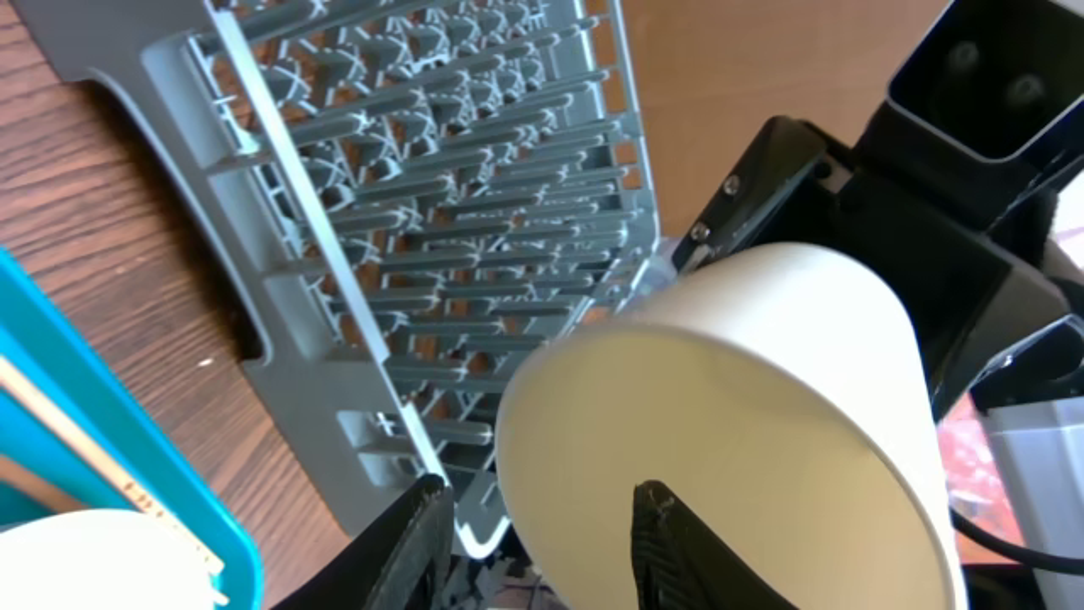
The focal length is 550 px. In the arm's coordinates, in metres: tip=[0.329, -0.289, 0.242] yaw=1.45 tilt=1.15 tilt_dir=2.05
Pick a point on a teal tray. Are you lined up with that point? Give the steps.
Teal tray: pixel (43, 346)
Where the gripper would land if lowered straight down: left of the picture
Offset right in the picture ≈ 0.017 m
Offset up in the picture ≈ 0.026 m
Picture right, in the arm's axes = (cos(yaw), sin(yaw)) = (cos(1.45), sin(1.45)) = (0.121, 0.993)
Picture up, in the arm's axes = (-sin(yaw), cos(yaw)) = (-0.993, 0.121)
Move = offset right · picture right + offset up · picture up = 0.017 · (0.121, 0.993) + 0.026 · (-0.993, 0.121) = (-0.024, 0.020) m
Goal = tip + move = (0.329, -0.289) + (-0.024, 0.020) = (0.305, -0.269) m
Distance to move = √((-0.024)² + 0.020²) = 0.031 m
Lined up (within 0.02 m)? 0.031 ≥ 0.02, so no
